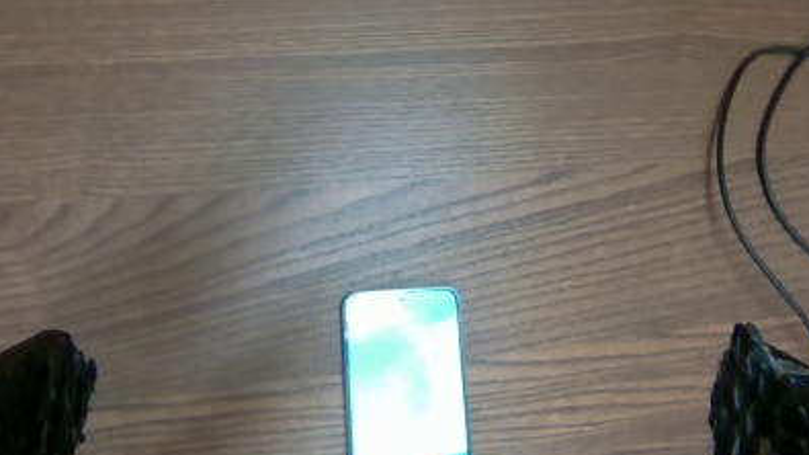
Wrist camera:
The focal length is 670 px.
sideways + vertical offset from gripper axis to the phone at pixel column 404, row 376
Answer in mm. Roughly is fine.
3 millimetres to the left, 251 millimetres down.
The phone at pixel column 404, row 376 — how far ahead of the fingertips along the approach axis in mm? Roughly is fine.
Approximately 241 millimetres.
